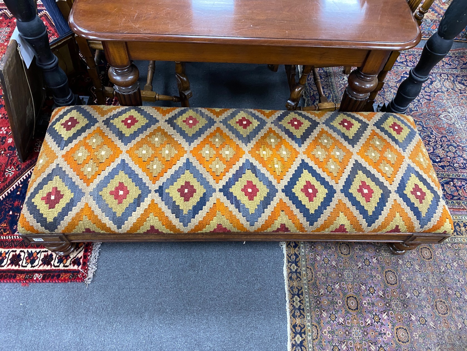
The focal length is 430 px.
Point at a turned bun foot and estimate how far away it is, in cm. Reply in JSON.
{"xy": [61, 248], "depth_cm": 148.2}
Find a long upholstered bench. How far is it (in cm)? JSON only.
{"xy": [230, 178], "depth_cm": 138.3}
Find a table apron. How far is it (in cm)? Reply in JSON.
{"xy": [245, 55], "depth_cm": 138.0}
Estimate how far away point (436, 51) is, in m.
1.57
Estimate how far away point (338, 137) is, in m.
1.49
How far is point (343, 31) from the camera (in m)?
1.32
